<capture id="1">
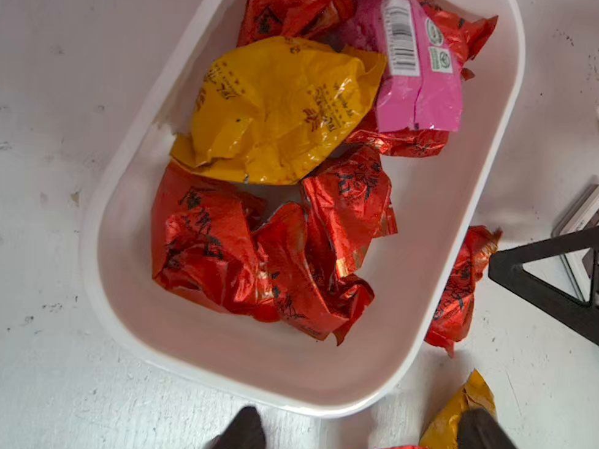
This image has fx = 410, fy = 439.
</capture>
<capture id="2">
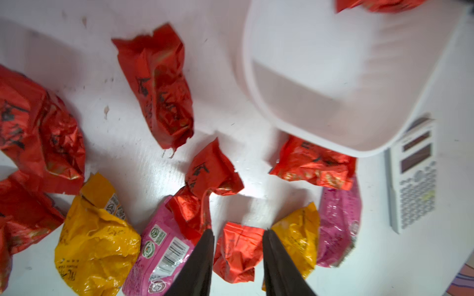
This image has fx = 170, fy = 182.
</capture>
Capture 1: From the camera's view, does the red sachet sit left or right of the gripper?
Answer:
right
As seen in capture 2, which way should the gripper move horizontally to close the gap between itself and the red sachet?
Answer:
left
